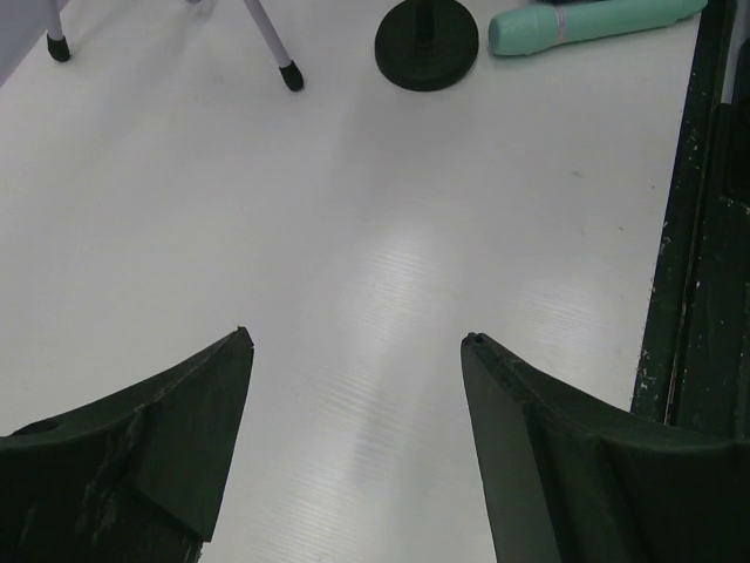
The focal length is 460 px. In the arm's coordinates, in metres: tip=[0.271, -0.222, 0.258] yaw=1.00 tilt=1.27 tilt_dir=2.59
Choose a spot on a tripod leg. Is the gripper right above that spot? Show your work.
Tripod leg: pixel (290, 73)
Going straight down, the gripper lands at: (384, 423)
Error right in the picture ≈ -0.093 m
Error up in the picture ≈ 0.342 m
Picture right, in the arm's axes = (cos(yaw), sin(yaw)) = (cos(1.00), sin(1.00)) = (0.540, 0.841)
Picture up, in the arm's axes = (-sin(yaw), cos(yaw)) = (-0.841, 0.540)
Move = error right · picture right + error up · picture up = -0.093 · (0.540, 0.841) + 0.342 · (-0.841, 0.540) = (-0.338, 0.106) m
New position = tip + move = (0.271, -0.222) + (-0.338, 0.106) = (-0.067, -0.116) m
Distance to move = √((-0.338)² + 0.106²) = 0.354 m
Lined up (within 0.02 m)? 0.354 ≥ 0.02, so no
